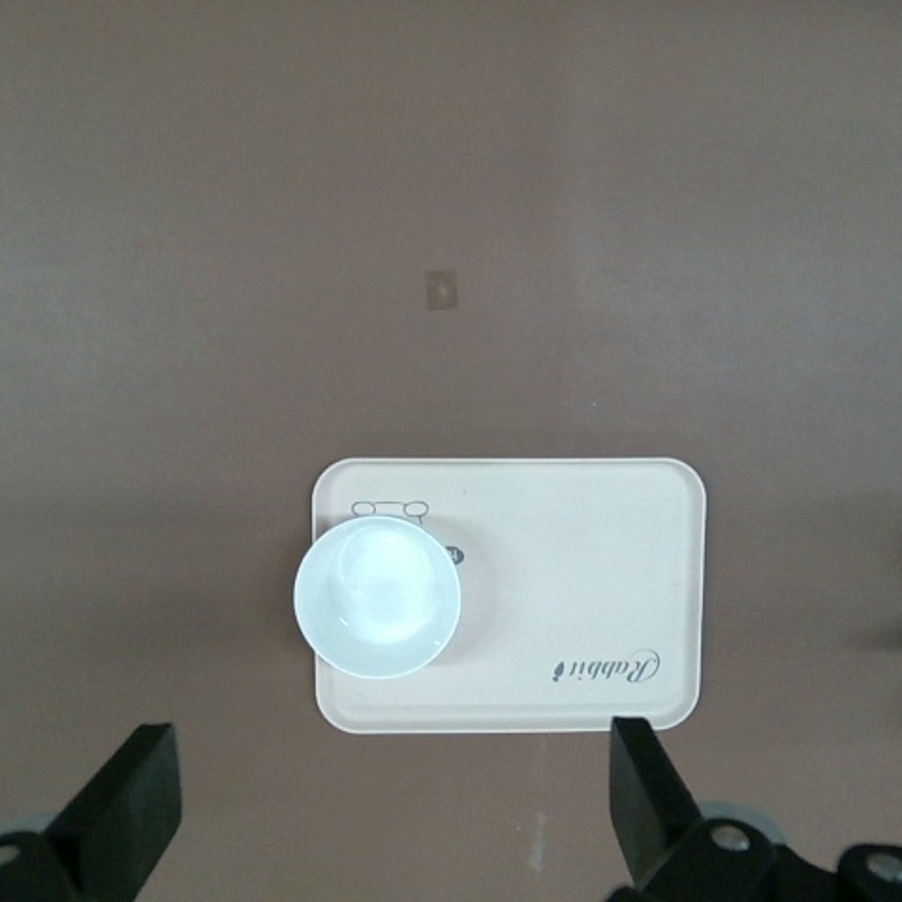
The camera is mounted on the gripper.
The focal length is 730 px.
the cup seen at (x=376, y=581) left-right offset (centimeters; use signs: + is right) ... -4.2
the cup seen at (x=376, y=581) distance along gripper axis (centimeters) ... 39.0
